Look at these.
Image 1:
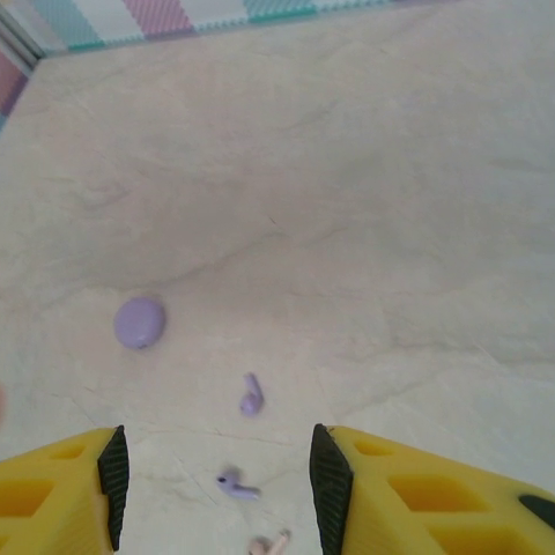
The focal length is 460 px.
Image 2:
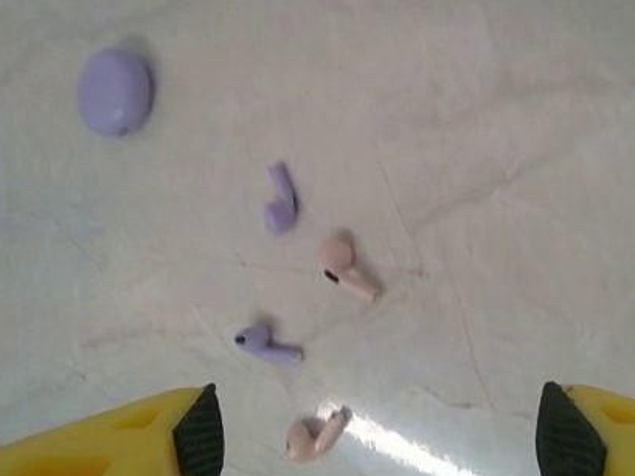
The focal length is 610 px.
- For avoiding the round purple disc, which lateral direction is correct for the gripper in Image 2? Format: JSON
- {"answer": "right"}
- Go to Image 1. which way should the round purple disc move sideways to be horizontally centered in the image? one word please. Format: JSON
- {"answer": "right"}
